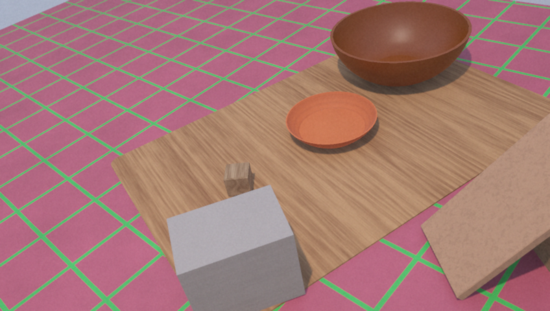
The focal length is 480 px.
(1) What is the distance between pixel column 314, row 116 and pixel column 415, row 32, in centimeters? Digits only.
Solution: 17.9
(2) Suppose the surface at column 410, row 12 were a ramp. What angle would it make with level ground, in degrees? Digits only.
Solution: 70
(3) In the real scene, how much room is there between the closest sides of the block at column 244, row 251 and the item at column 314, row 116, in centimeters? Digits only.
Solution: 10.2
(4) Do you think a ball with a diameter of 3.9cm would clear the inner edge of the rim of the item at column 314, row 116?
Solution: yes
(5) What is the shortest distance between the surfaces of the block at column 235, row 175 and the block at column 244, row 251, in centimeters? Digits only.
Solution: 6.4
